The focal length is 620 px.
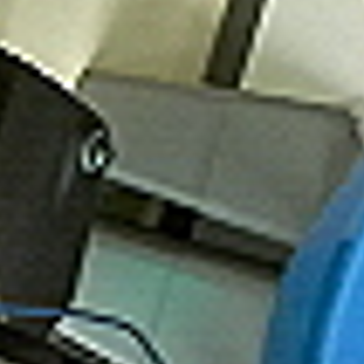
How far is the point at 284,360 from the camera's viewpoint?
14.9 centimetres

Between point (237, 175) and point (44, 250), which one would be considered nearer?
point (44, 250)

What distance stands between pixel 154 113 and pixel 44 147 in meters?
0.395

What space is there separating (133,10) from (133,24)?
0.094 ft

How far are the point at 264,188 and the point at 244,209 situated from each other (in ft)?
0.154

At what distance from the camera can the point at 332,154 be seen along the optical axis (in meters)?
0.925

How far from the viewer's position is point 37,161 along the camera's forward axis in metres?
0.737

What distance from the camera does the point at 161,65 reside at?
4.694 ft

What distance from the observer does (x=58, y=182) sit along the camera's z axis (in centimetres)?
77.9

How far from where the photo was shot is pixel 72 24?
1.143 metres

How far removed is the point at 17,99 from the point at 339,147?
47.8 cm

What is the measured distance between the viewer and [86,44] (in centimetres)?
118.9

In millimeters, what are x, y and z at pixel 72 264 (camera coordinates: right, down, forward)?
(-147, 110, 835)

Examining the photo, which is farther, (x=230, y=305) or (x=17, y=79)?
(x=230, y=305)

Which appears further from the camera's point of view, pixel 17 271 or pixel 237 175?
pixel 237 175

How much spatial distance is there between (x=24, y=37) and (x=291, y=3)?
76.6 centimetres

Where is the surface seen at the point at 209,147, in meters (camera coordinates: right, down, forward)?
(0.045, -0.058, 1.039)

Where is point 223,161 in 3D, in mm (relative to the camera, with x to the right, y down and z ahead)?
(67, -35, 1023)

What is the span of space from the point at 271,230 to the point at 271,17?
0.792 metres

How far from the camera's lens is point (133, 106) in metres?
1.140

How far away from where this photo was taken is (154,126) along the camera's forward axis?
3.637 feet
